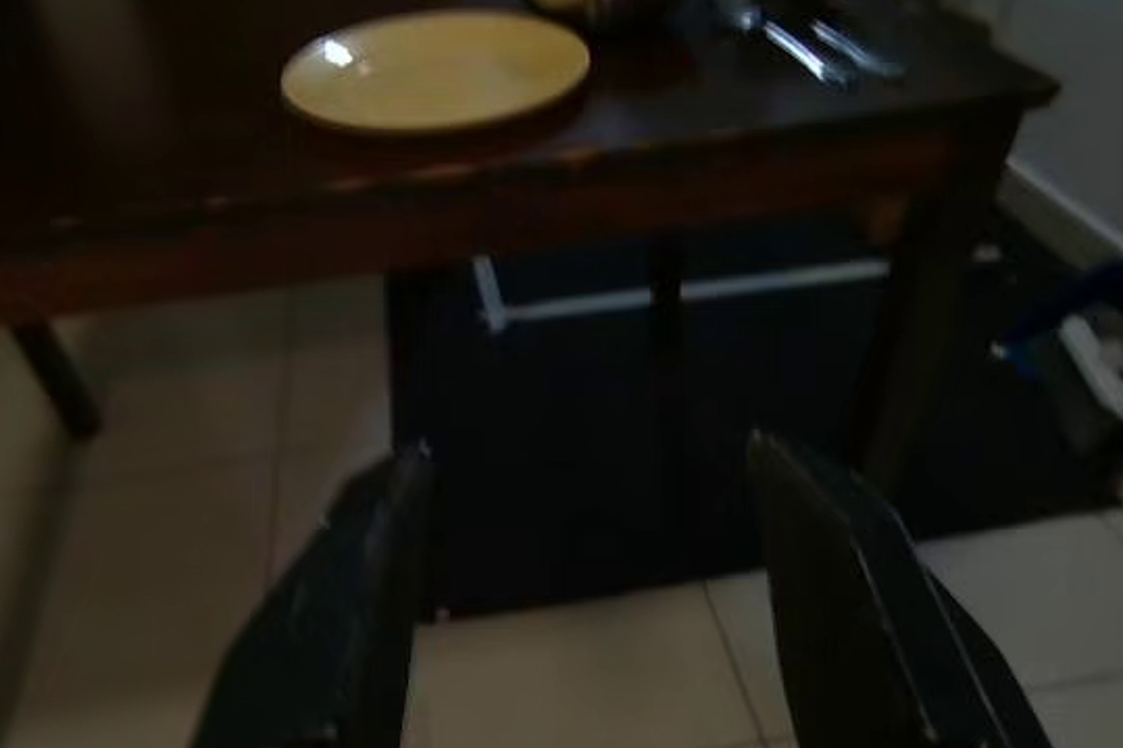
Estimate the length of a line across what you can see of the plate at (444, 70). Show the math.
Physical size: about 21.3 cm
Edges: (281, 86), (588, 56)
Apparent size = sqrt((588 - 281)^2 + (86 - 56)^2) = 308 px
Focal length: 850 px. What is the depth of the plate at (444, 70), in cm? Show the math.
Depth = focal length * physical size / apparent size = 850 * 21.3 / 308 = 58.8 cm
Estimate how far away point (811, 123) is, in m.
0.523
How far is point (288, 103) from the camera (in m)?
0.596
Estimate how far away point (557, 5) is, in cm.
63.6
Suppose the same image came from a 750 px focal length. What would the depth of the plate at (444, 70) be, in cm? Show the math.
Depth = focal length * physical size / apparent size = 750 * 21.3 / 308 = 51.9 cm
